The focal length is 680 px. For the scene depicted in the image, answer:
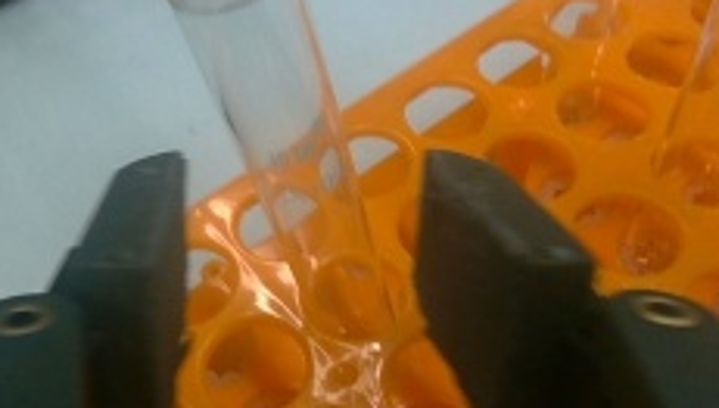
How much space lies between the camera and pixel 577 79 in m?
0.156

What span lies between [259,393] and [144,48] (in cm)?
17.6

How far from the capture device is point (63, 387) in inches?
2.26

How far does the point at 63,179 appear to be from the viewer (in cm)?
21.0

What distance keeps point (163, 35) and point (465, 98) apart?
0.140 m

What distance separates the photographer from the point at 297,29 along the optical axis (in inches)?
3.05

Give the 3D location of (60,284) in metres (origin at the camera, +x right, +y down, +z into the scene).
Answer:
(-0.033, 0.009, 0.071)

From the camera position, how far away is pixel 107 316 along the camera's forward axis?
71mm

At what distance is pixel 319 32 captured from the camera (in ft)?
0.819

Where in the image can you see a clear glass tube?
(291, 138)

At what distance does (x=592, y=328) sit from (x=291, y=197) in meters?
0.042

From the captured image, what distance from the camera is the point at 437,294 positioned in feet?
0.313

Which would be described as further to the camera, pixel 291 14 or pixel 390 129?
pixel 390 129

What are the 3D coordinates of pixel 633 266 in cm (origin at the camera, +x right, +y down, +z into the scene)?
(4.8, 1.1, 13.0)

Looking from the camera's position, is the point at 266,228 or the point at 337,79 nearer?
the point at 266,228

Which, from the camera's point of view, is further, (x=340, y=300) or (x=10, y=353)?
(x=340, y=300)

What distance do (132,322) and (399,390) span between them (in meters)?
0.055

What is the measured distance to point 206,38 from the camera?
0.242 feet
